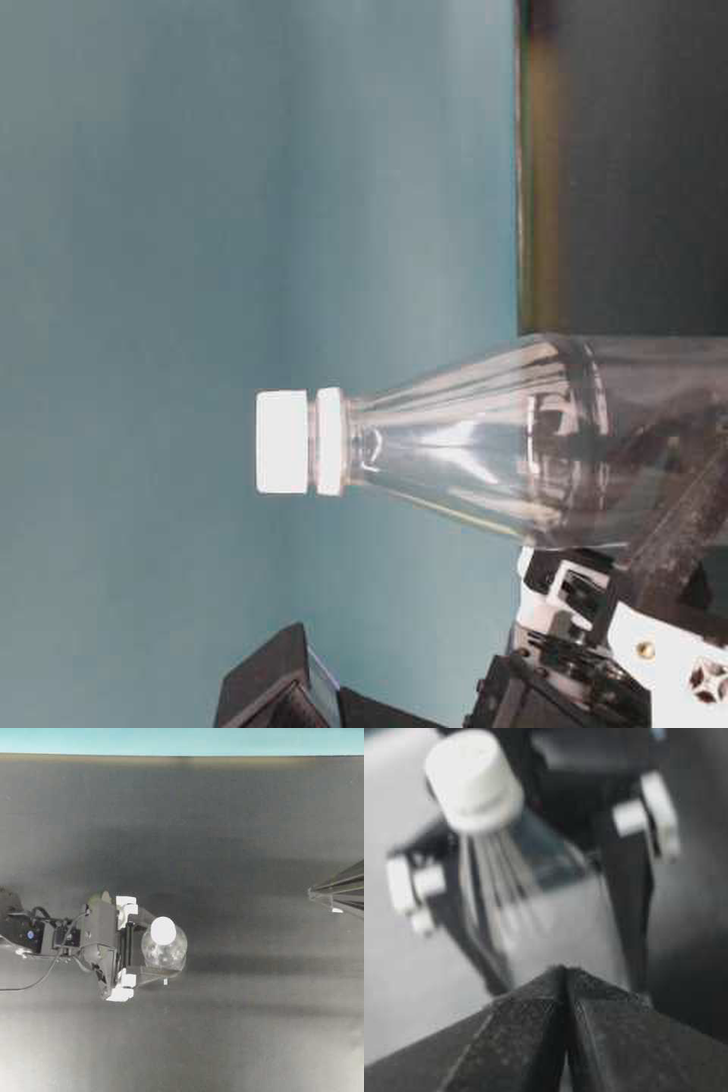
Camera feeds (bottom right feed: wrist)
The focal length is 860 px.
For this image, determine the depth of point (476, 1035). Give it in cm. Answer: It's roughly 11.0 centimeters from the lens.
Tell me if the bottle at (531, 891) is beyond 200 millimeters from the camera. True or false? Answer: true
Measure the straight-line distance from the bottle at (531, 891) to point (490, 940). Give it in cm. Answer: Approximately 3.7 centimeters.
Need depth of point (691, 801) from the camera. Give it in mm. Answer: Its depth is about 566 millimeters.
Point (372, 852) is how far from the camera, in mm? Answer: The camera is 637 millimeters from point (372, 852).
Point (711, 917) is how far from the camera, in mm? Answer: Approximately 498 millimeters.
